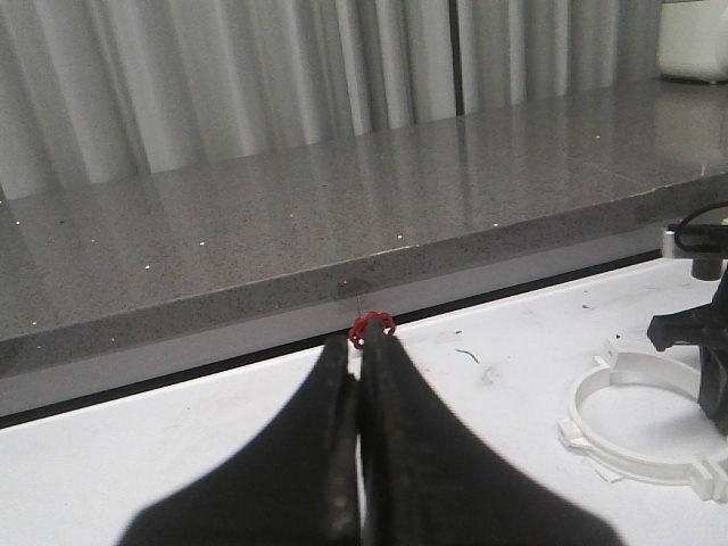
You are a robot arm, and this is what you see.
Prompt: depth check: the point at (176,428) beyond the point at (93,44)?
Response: no

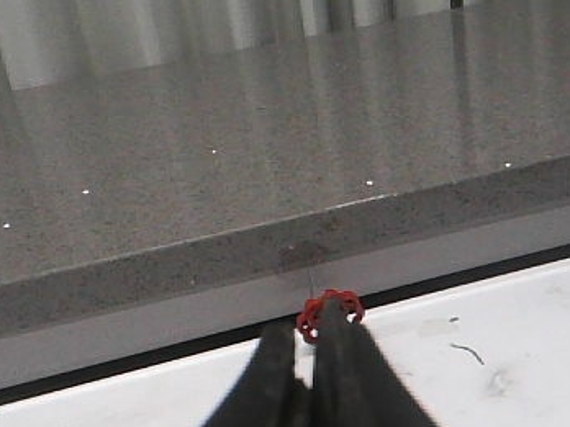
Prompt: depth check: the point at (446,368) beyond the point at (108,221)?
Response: no

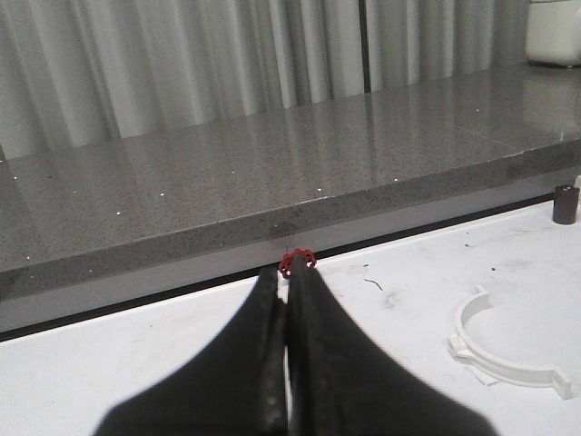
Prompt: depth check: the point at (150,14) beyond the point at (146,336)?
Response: yes

